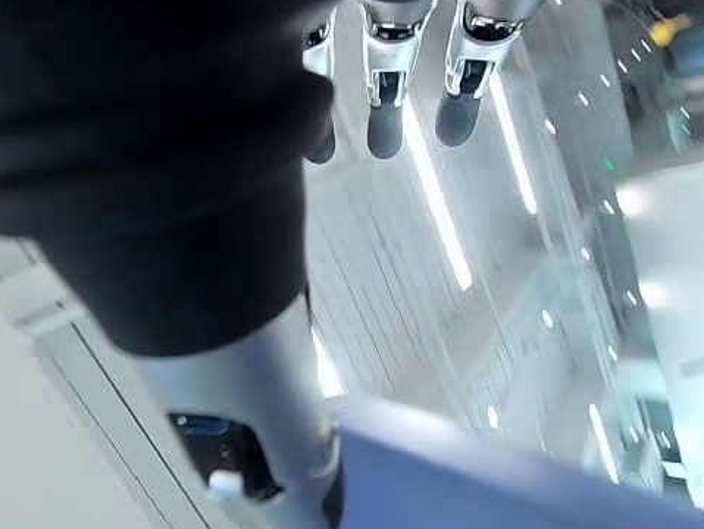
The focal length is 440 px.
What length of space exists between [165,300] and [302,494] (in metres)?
0.045

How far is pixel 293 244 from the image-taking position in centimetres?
6.1

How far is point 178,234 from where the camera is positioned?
0.051 metres

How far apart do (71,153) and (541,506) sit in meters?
0.155

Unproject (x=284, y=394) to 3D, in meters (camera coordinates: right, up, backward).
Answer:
(-0.010, -0.019, -0.067)

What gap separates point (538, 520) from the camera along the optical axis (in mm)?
141

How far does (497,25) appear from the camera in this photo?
5.21 inches

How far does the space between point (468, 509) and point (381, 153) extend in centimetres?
14.6

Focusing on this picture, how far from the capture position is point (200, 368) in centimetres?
5.9

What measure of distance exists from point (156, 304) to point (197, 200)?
1.4 centimetres

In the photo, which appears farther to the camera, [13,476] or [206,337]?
[13,476]

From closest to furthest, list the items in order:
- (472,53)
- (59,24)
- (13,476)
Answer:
(59,24) < (472,53) < (13,476)

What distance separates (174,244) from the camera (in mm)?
51

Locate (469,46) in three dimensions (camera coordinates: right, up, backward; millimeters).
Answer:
(39, 72, -148)

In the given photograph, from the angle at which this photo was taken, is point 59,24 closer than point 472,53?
Yes

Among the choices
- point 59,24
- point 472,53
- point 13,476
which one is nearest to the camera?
point 59,24

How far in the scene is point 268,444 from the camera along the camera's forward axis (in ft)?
0.225

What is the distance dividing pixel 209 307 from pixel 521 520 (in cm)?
13.7

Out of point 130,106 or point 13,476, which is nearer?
point 130,106

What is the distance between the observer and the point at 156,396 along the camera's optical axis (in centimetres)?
6.7

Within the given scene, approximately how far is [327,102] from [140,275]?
33mm

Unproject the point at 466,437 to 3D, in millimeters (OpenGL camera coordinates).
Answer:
(41, -62, -165)

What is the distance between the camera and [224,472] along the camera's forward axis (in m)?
0.070
